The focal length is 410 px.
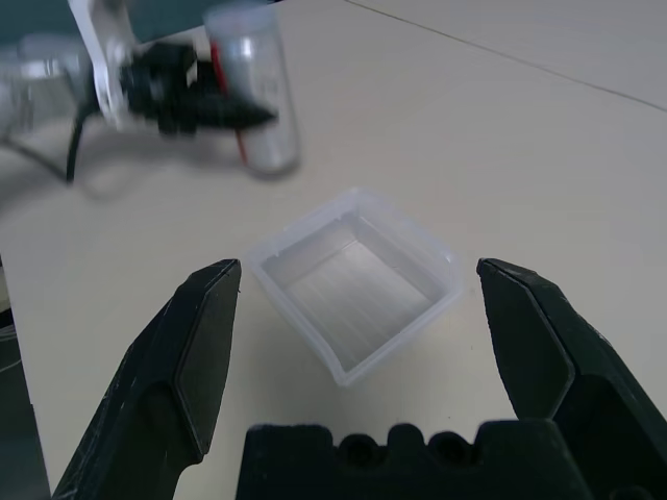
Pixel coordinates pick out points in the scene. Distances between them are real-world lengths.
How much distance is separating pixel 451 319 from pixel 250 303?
142mm

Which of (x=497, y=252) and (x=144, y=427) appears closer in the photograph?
(x=144, y=427)

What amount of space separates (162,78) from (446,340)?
0.29 metres

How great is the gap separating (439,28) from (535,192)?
1.311ft

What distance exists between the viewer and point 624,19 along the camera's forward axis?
57.4 cm

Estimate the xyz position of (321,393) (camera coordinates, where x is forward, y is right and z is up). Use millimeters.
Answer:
(250, -3, -88)

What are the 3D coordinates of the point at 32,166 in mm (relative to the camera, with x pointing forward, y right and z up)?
(465, -333, 94)

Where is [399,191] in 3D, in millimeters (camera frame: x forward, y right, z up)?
(368, 65, 51)

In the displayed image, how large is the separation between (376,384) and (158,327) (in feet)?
0.61

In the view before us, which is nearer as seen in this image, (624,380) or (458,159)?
(624,380)

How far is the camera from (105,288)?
327mm

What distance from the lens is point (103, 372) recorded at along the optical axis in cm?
27.4

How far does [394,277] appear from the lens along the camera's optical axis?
0.30 m

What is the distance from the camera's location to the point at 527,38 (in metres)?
0.57

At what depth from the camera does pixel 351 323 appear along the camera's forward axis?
0.28 meters

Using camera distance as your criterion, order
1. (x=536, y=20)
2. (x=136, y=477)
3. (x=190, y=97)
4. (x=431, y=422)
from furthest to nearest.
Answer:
(x=536, y=20) → (x=190, y=97) → (x=431, y=422) → (x=136, y=477)

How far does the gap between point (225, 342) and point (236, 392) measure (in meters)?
0.16

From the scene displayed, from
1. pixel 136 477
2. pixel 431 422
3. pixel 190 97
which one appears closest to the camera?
pixel 136 477

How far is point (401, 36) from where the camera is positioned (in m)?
0.62

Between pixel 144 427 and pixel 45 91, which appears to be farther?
pixel 45 91

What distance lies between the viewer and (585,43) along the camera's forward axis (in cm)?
53.3

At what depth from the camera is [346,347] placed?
264 mm

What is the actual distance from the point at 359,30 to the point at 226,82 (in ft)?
1.34
